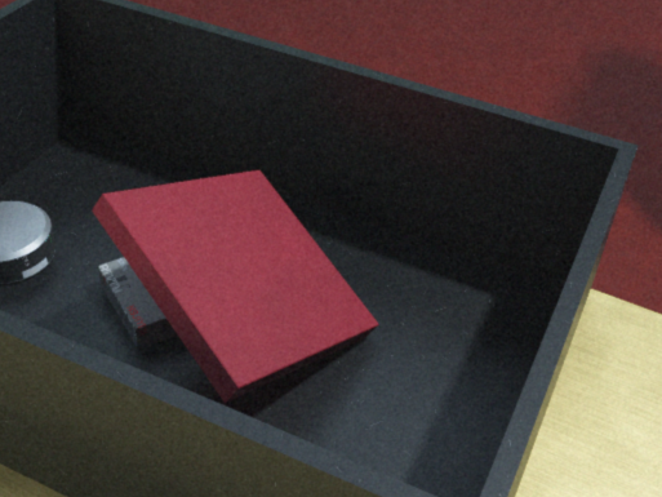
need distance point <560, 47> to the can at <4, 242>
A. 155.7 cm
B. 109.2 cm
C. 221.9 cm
C. 221.9 cm

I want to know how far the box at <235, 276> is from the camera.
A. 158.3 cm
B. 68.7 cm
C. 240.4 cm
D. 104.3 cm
B. 68.7 cm

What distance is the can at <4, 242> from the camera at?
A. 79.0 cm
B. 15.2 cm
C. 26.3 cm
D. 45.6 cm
A. 79.0 cm

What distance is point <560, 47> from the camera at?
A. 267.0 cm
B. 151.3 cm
A. 267.0 cm

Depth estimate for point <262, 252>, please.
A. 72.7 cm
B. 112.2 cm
A. 72.7 cm

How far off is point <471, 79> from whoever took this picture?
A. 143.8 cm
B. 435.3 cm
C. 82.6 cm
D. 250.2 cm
D. 250.2 cm

